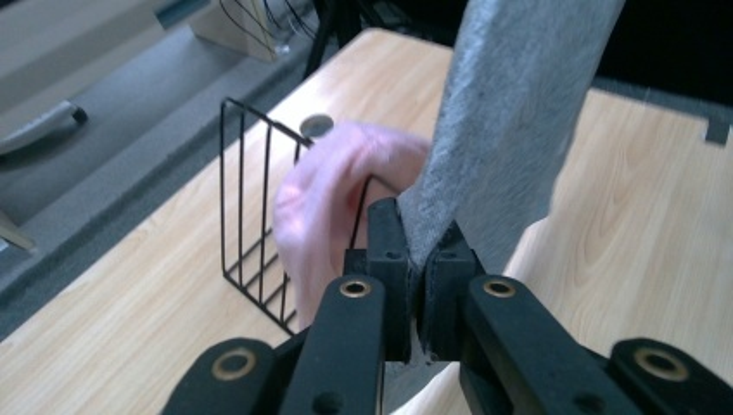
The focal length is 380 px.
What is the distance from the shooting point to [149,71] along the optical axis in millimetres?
1756

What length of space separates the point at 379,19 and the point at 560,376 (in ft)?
5.332

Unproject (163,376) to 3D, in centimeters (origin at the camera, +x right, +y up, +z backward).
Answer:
(-19.5, -16.1, -35.7)

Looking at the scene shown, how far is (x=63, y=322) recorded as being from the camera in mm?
402

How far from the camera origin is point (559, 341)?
0.191ft

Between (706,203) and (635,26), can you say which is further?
(635,26)

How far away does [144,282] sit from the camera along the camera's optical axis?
1.375ft

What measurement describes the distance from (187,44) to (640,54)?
6.287 feet

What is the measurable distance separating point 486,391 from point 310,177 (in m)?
0.195

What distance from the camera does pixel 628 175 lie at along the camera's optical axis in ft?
1.409

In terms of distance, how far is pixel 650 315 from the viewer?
34.0 centimetres

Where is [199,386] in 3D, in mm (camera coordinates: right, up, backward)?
(-24, -26, -53)

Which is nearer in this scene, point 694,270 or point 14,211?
point 694,270

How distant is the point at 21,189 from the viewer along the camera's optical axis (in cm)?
139.0

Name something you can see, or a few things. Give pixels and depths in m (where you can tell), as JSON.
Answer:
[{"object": "black wire rack", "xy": [254, 215]}, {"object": "pink cloth", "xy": [334, 203], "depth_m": 0.226}, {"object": "small round dark disc", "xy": [317, 125], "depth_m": 0.548}, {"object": "grey cloth", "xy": [509, 111]}]

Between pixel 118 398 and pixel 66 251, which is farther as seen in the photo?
pixel 66 251

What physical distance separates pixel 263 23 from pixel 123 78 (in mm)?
733

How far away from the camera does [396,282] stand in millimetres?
81
